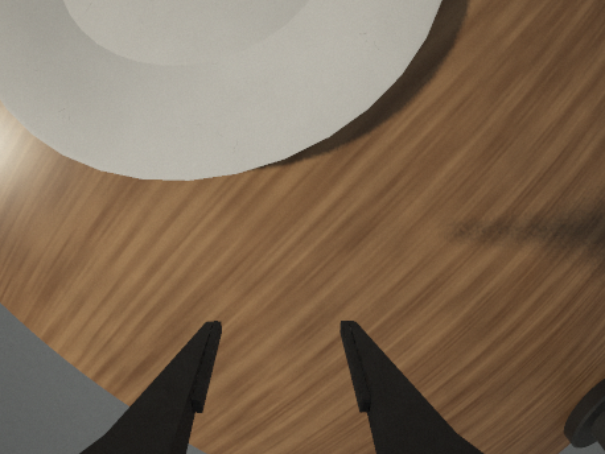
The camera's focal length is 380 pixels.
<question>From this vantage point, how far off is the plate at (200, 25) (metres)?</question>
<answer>0.161 meters</answer>
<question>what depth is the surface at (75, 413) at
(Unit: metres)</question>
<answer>1.319 meters</answer>
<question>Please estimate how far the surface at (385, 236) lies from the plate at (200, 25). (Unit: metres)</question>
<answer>0.147 meters</answer>
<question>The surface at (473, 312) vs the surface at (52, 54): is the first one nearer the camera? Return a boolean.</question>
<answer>False</answer>
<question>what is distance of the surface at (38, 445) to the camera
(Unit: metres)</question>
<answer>1.391 meters</answer>
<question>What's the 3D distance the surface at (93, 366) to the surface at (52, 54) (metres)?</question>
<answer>0.199 meters</answer>
